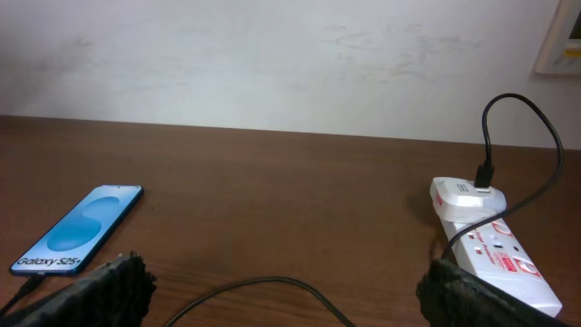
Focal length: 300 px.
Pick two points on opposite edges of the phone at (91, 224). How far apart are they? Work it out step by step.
True size ≈ 15.5 cm
Endpoints: (40, 273), (135, 185)
Size in the image = √((135 - 40)² + (273 - 185)²) = 129 px
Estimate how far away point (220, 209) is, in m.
0.403
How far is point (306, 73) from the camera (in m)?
0.579
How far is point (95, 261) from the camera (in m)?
0.322
